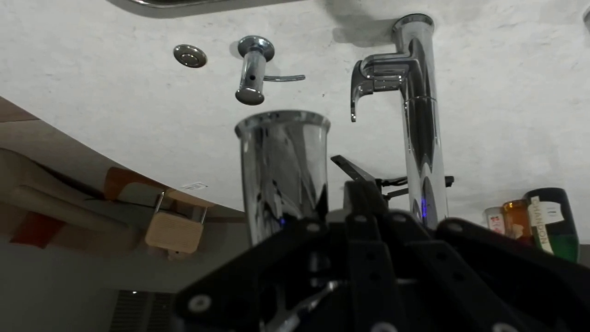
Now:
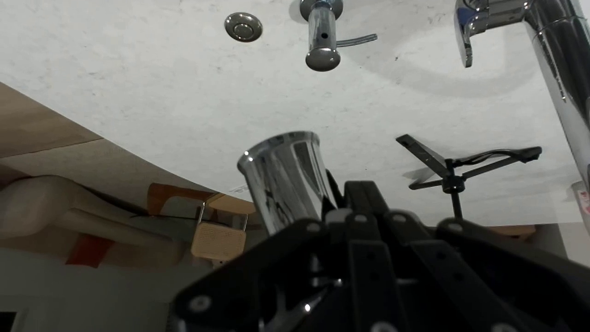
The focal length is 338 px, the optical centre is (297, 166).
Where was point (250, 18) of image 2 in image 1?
[195, 50]
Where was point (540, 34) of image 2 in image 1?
[405, 103]
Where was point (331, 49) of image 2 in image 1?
[256, 90]
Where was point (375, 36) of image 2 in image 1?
[303, 76]
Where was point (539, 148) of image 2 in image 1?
[452, 177]
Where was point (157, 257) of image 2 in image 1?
[111, 243]
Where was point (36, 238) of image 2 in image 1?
out of view
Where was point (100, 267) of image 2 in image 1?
[48, 248]
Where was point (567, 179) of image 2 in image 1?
[481, 204]
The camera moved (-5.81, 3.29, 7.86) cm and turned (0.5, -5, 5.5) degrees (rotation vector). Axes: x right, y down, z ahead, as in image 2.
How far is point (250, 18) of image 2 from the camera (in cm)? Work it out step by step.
Same point in image 1: (195, 50)
Lens distortion: small
With the camera's turn undone = (195, 50) rotated by (-0.5, 5, -5.5) degrees = (217, 65)
Parallax in y = 65 - 18 = 47 px
Pixels from centre = 65 - 166 = -101 px
Depth = (focal length * move down - pixels from centre * move ahead) / parallax = (338 * 3.29 - (-101) * 7.86) / 47 = (1112.02 - (-793.86)) / 47 = 1905.88 / 47 = 40.6 cm
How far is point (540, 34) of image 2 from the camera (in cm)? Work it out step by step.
Same point in image 1: (405, 103)
Lens distortion: small
With the camera's turn undone = (405, 103) rotated by (-0.5, 5, -5.5) degrees = (432, 92)
Parallax in x = 432 - 540 = -108 px
Pixels from centre = 432 - 297 = 135 px
Depth = (focal length * move right - pixels from centre * move ahead) / parallax = (338 * (-5.81) - 135 * 7.86) / (-108) = (-1963.78 - 1061.1) / (-108) = -3024.88 / (-108) = 28.0 cm
